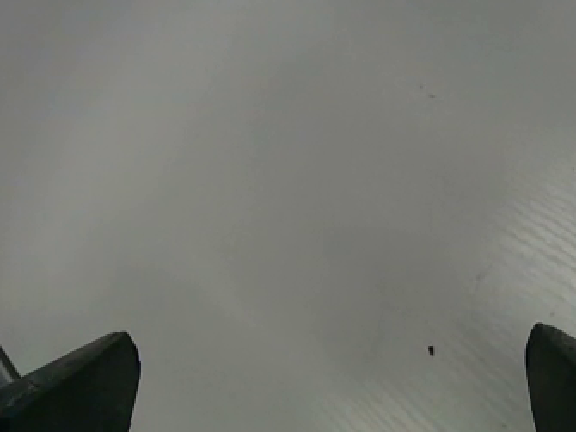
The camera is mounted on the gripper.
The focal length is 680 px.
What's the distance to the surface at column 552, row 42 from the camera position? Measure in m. About 0.264 metres
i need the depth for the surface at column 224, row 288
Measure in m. About 0.316 metres
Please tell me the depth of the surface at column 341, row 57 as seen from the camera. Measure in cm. About 31.9 centimetres
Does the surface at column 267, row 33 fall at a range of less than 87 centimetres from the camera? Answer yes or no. Yes
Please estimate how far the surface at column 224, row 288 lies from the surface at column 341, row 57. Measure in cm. About 11.9 centimetres
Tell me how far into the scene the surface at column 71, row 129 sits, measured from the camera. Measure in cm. About 41.2 centimetres
